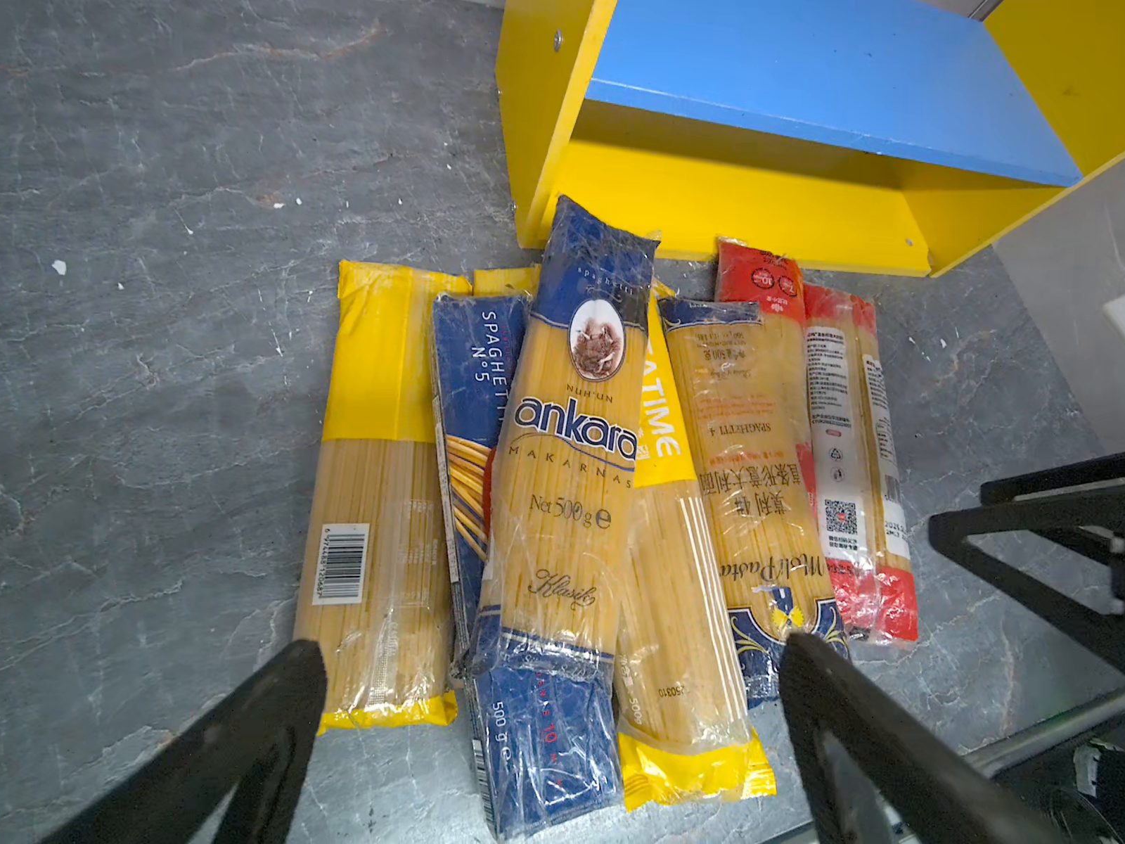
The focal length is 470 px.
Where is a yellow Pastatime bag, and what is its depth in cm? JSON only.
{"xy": [375, 605], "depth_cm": 24.8}
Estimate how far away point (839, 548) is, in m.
0.357
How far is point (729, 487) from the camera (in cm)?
32.5
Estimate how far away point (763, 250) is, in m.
0.434
